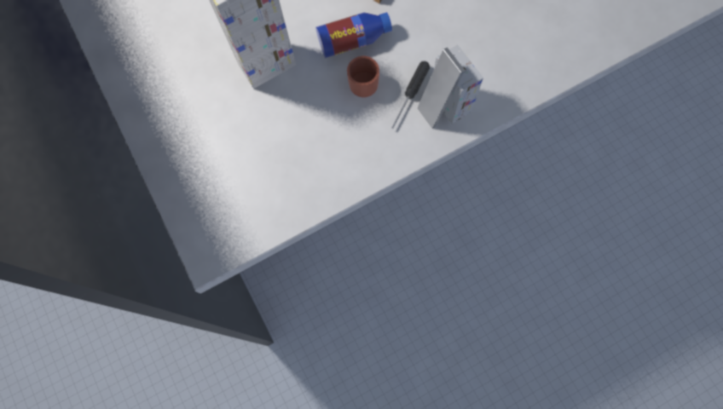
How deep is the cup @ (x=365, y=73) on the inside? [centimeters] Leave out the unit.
4.1
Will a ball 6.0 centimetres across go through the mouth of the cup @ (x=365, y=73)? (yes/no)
No.
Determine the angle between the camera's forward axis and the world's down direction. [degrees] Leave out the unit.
16
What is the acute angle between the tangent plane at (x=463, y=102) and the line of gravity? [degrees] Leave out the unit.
0
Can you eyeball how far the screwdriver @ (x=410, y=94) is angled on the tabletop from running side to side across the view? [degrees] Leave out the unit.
64
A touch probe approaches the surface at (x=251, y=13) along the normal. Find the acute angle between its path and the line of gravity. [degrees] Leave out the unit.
90
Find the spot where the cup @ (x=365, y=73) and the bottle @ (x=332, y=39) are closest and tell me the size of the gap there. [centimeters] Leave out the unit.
2.9
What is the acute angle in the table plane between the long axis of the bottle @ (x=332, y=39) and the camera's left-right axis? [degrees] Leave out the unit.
18
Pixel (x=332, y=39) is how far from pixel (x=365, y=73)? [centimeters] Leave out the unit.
7.4
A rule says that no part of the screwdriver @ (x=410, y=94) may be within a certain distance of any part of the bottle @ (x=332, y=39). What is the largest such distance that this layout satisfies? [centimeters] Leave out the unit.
6.7
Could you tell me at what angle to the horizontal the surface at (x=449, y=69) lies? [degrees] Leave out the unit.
78
